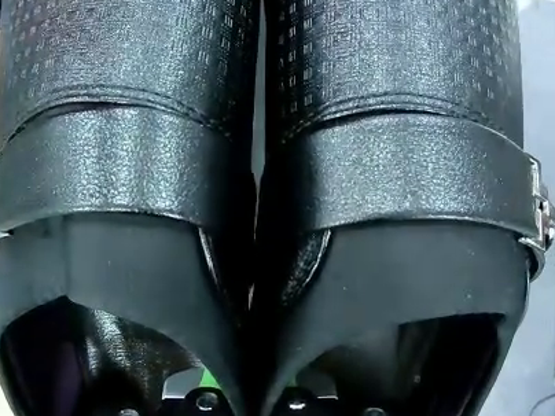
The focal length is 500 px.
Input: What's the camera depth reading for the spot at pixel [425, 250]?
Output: Roughly 9.9 centimeters
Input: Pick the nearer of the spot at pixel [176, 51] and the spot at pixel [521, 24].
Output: The spot at pixel [176, 51]
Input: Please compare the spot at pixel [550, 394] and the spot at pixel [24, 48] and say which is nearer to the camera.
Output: The spot at pixel [24, 48]
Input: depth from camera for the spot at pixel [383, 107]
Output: Roughly 10.7 centimeters
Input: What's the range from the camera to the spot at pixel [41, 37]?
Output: Roughly 10.7 centimeters
